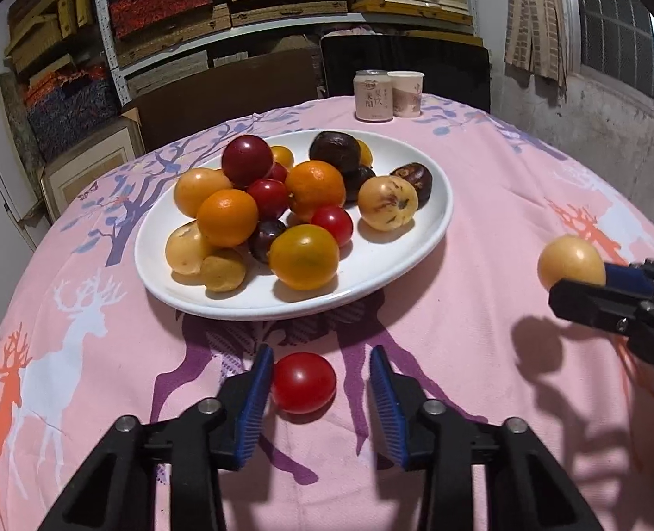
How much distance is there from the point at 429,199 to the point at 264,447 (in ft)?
0.64

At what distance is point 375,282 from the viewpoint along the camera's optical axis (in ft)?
0.43

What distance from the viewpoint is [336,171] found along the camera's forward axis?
0.646 ft

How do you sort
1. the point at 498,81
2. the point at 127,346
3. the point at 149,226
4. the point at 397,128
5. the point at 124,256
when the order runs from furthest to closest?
the point at 498,81 → the point at 397,128 → the point at 124,256 → the point at 149,226 → the point at 127,346

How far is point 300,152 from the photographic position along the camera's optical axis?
0.993 feet

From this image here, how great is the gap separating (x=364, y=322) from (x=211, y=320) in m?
0.09

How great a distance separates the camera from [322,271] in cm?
15.1

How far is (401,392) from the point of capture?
86 millimetres

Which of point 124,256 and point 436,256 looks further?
point 124,256

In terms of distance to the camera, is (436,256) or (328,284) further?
(436,256)

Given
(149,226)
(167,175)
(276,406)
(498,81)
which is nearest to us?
(276,406)

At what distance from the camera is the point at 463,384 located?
123 mm

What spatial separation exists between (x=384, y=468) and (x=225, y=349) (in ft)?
0.34

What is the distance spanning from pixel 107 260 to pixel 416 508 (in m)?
0.33

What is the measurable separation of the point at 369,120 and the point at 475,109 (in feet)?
0.73

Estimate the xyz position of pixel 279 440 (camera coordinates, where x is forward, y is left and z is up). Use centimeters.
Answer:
(11.3, 2.2, -8.1)

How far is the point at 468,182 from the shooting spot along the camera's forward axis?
0.26 metres

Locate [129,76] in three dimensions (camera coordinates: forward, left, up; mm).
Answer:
(840, 882, 886)

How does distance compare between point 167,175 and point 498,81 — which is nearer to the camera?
point 167,175

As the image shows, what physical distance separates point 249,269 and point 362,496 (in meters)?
0.15

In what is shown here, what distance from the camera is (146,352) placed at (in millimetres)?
152

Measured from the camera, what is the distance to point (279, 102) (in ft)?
3.72

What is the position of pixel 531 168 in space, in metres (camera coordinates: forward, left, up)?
(0.283, -0.263, 0.130)
